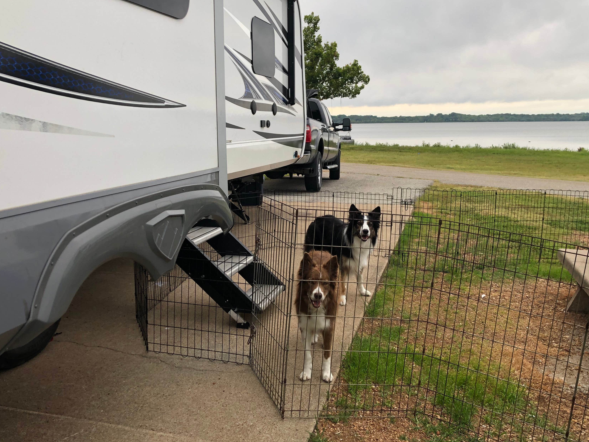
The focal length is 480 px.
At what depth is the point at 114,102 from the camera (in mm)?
2448

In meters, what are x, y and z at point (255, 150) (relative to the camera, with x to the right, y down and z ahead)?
(-0.48, -0.87, 5.86)

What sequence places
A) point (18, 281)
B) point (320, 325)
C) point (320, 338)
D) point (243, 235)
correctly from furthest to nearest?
1. point (243, 235)
2. point (320, 338)
3. point (320, 325)
4. point (18, 281)

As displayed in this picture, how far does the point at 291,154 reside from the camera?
26.3ft

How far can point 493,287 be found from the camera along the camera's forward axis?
5.93 m

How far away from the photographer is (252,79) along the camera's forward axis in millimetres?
5662

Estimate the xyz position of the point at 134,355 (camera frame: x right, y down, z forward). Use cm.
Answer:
(-135, 113, 400)

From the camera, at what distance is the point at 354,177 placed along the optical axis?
55.7 feet

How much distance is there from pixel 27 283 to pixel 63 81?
90cm

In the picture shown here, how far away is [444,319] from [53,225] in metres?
4.12

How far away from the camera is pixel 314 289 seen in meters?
3.45

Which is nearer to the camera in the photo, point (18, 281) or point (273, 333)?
point (18, 281)

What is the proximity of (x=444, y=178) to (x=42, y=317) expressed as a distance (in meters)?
16.2

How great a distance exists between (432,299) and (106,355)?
363 cm

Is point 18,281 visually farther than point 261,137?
No

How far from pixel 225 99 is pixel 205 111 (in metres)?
0.80

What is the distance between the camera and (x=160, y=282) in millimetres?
4912

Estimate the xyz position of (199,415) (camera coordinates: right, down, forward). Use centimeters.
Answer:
(-63, 130, 319)

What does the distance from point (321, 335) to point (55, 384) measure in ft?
7.13

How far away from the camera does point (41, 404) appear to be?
129 inches

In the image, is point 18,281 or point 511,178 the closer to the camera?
point 18,281

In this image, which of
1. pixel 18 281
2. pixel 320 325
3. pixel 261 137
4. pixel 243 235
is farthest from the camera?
pixel 243 235

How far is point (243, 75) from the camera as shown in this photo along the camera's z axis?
537cm
